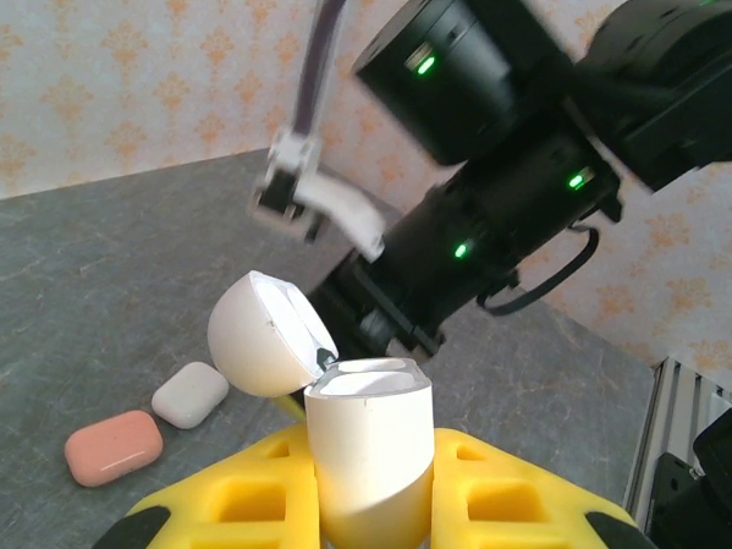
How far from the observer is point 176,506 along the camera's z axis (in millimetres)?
68

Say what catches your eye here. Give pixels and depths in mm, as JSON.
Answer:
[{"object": "open white charging case", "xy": [369, 454], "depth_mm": 71}]

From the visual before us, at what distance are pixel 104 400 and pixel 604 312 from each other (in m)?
0.666

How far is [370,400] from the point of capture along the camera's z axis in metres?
0.071

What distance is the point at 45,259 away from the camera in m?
0.488

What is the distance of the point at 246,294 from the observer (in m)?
0.078

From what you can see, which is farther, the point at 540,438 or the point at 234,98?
the point at 234,98

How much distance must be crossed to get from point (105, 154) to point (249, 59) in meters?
0.267

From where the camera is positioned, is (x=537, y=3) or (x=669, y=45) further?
(x=537, y=3)

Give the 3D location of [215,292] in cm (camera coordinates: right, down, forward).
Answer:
(-16.3, 2.0, 52.4)

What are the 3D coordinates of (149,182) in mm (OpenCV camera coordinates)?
(-295, -125, 656)

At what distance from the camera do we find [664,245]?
64.8 centimetres

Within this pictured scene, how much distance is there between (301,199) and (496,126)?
9.8 cm

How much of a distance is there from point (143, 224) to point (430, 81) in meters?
0.491

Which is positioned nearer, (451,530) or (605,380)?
(451,530)

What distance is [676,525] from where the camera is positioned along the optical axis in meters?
0.417

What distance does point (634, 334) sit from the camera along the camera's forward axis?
70.9 cm

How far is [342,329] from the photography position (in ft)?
0.750
